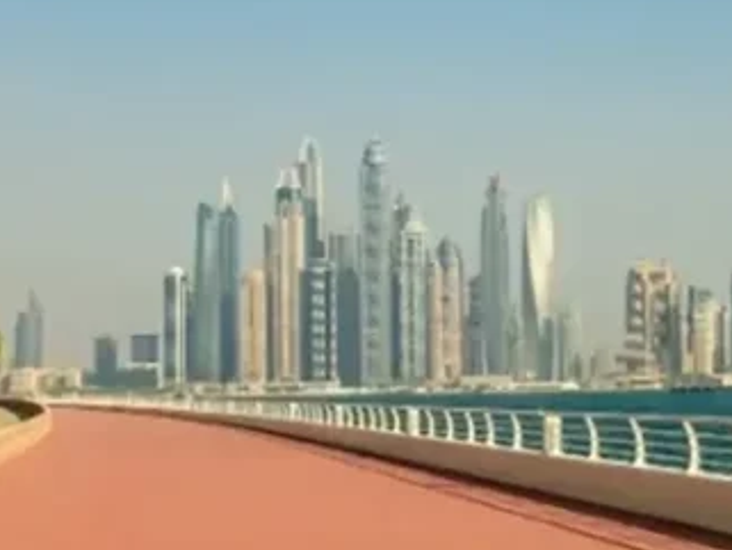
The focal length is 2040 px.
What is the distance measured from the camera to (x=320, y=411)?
2998 inches

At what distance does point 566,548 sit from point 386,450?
100 ft

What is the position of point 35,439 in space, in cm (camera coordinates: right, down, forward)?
(-1052, 523, 6585)

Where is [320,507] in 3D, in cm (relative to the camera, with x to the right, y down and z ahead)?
(-64, 330, 2905)

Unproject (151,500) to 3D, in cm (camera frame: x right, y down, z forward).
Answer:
(-327, 346, 3152)

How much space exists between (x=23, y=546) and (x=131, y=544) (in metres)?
1.14

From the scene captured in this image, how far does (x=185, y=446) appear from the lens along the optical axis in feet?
199

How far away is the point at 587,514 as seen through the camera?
2706 cm

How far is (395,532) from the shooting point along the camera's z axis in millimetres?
23579

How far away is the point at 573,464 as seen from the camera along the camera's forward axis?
30864mm

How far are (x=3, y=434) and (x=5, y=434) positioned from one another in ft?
2.29

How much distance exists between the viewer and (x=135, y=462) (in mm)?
48327

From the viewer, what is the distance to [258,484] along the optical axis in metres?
36.3

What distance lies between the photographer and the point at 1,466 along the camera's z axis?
152ft

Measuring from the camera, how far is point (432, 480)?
125 feet
